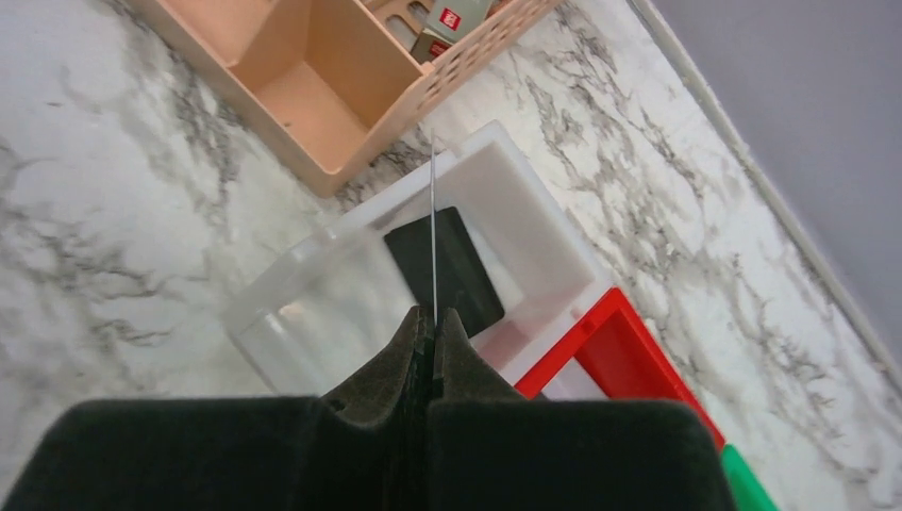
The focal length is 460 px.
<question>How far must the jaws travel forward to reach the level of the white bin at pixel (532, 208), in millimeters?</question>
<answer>117 mm forward.</answer>
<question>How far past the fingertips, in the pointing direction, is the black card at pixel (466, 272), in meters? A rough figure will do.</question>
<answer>Still 0.12 m.</answer>
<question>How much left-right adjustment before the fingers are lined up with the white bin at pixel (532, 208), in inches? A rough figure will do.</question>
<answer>About 2 in to the right.</answer>
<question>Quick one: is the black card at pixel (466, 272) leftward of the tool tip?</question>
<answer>Nope.</answer>
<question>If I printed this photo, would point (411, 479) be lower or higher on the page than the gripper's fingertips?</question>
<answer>Point (411, 479) is lower in the photo.</answer>
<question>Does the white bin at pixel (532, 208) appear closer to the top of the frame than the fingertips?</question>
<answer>Yep.</answer>
